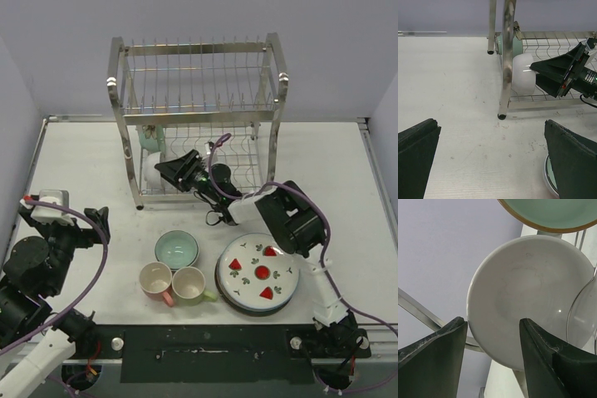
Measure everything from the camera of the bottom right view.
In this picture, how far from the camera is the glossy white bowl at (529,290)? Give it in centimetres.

It's about 16.2cm away.

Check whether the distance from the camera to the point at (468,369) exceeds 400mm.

Yes.

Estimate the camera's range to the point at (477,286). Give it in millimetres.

Depth: 139mm.

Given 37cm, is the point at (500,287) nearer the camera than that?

Yes.

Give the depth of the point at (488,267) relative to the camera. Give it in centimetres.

Maybe 13.6cm.

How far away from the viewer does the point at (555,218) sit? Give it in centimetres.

Maybe 14.6cm.

